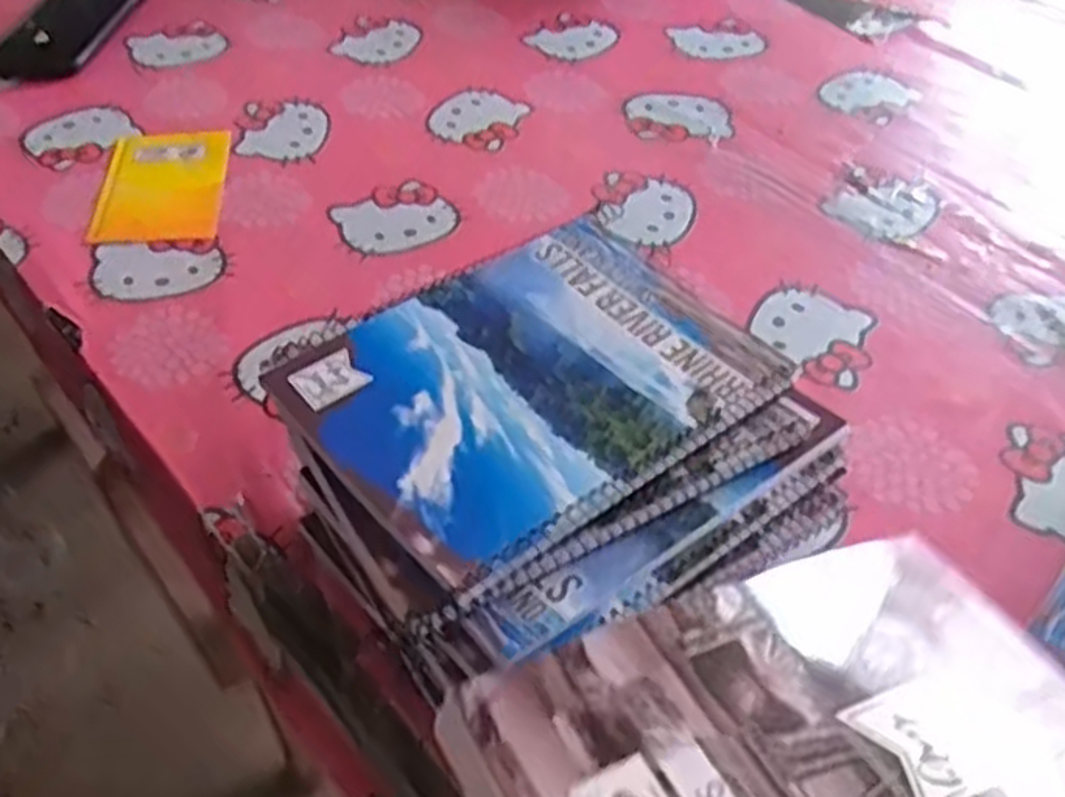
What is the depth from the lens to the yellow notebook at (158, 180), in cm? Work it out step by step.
Opposite edges: (86, 242), (231, 133)
Real size across the line of sight ≈ 12.4 cm
Apparent size = sqrt((231 - 86)^2 + (242 - 133)^2) = 181 px
Focal length ≈ 1010 px
Distance from the camera = focal length * real size / apparent size = 1010 * 12.4 / 181 = 69.2 cm
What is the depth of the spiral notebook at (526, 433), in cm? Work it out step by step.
Opposite edges: (265, 379), (792, 365)
Real size across the line of sight ≈ 23.8 cm
Apparent size = sqrt((792 - 265)^2 + (379 - 365)^2) = 527 px
Distance from the camera = focal length * real size / apparent size = 1010 * 23.8 / 527 = 45.6 cm
